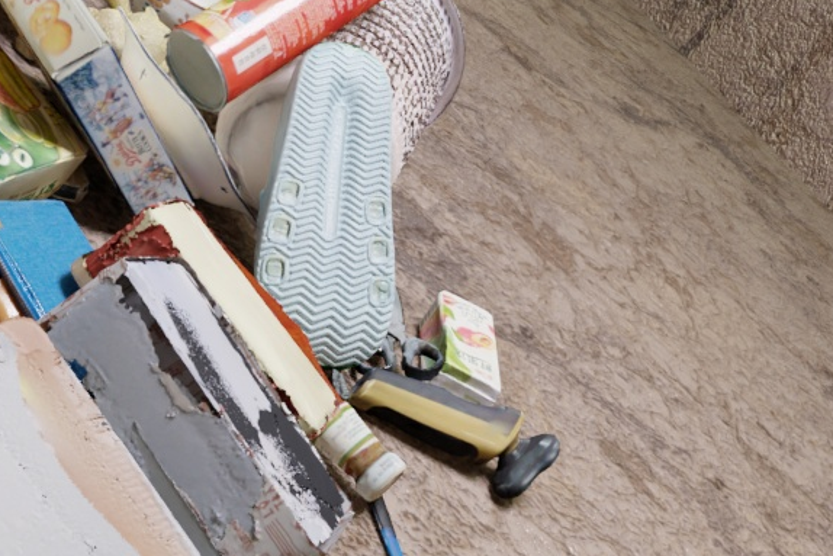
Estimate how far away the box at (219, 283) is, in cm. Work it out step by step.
Endpoints: (93, 249), (341, 410)
Physical size ≈ 17.7 cm
Apparent size = √((341 − 93)² + (410 − 249)²) = 296 px
Focal length ≈ 1330 px
Depth = focal length × physical size ÷ apparent size = 1330 × 17.7 ÷ 296 = 79.5 cm
